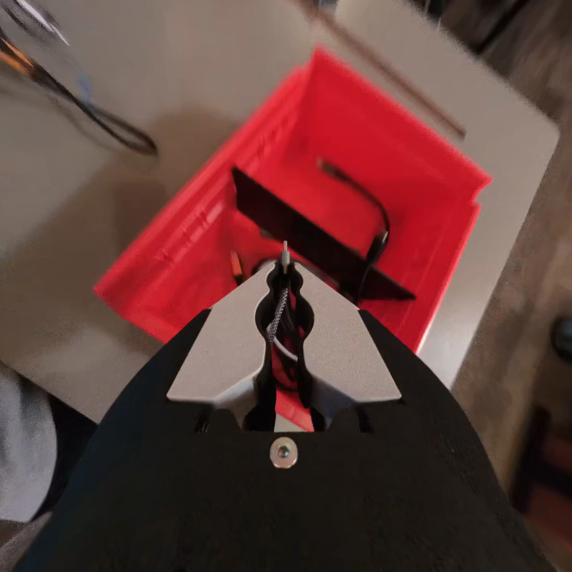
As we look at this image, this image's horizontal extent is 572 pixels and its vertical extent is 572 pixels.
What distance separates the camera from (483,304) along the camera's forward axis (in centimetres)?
33.3

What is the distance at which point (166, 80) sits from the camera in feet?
0.972

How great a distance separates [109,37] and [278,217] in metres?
0.321

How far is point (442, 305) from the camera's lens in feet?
1.046

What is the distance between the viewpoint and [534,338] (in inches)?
48.95

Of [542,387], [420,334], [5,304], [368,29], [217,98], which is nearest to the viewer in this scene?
[420,334]

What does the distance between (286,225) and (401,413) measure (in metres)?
0.194

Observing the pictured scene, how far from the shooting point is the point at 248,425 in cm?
23.1

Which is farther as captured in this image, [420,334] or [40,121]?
[40,121]

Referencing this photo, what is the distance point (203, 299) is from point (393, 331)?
190mm

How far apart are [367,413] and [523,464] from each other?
1.691m

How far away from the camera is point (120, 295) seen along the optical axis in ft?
0.545

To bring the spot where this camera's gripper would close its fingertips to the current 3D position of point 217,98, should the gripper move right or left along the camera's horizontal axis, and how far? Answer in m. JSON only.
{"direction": "left", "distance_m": 0.087}

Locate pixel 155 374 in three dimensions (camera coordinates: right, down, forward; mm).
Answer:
(-38, 26, 71)

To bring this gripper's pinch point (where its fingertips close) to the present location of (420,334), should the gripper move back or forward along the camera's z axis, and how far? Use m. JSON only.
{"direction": "forward", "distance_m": 0.038}

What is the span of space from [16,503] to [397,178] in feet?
1.941

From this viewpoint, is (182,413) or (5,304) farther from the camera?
(5,304)

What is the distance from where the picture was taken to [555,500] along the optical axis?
988 millimetres

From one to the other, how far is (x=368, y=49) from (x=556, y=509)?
1.709 metres

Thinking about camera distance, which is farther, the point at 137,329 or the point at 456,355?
the point at 456,355

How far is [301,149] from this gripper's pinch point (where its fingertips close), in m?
0.232

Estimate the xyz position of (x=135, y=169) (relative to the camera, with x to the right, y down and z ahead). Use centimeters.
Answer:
(-16.8, -13.1, 26.9)

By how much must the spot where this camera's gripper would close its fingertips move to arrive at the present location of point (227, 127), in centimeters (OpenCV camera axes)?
(-7.3, -18.6, 14.9)

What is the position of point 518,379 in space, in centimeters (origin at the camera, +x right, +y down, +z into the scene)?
(114.2, 46.2, 118.0)

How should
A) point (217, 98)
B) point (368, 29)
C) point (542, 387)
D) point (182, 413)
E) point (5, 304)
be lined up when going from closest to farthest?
1. point (182, 413)
2. point (5, 304)
3. point (217, 98)
4. point (368, 29)
5. point (542, 387)

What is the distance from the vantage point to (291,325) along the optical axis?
24.1 centimetres

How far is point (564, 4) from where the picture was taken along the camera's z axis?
1879mm
